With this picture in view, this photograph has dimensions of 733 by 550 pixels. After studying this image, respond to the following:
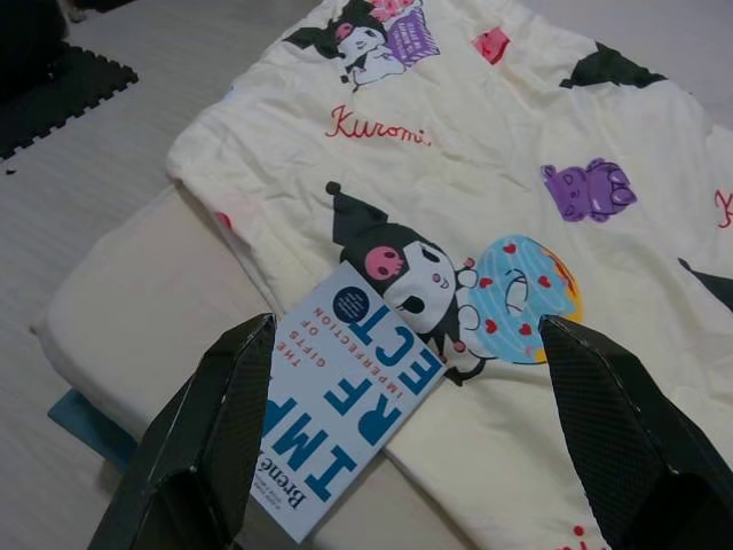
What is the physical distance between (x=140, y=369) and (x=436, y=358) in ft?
0.909

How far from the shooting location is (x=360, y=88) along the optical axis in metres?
0.626

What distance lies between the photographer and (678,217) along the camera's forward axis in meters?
0.523

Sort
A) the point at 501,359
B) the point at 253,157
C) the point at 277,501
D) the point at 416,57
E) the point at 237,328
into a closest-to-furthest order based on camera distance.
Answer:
1. the point at 237,328
2. the point at 277,501
3. the point at 501,359
4. the point at 253,157
5. the point at 416,57

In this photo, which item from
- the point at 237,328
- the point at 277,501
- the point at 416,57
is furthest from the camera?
the point at 416,57

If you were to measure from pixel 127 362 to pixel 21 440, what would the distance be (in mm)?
501

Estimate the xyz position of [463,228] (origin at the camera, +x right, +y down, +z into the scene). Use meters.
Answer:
(0.098, -0.050, 0.494)

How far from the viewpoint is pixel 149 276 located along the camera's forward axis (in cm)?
50.5

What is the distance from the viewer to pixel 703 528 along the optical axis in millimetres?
66

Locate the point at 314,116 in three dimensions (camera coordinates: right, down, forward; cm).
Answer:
(-6.8, -20.0, 59.1)

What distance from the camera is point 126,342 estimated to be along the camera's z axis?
462 mm

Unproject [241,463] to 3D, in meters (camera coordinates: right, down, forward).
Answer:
(-0.023, 0.033, 0.085)

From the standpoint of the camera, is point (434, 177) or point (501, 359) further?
point (434, 177)

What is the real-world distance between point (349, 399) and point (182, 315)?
0.649 ft

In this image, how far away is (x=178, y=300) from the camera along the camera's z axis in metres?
0.488

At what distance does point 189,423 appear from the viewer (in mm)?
73

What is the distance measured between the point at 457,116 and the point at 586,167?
16.8 cm

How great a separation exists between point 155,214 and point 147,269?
0.082 m

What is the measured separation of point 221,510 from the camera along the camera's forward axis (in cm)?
7.5

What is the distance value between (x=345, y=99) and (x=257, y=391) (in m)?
0.572

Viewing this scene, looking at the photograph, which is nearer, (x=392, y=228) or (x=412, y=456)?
(x=412, y=456)

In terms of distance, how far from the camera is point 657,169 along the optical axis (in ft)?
1.815

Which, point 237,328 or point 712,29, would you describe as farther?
point 712,29
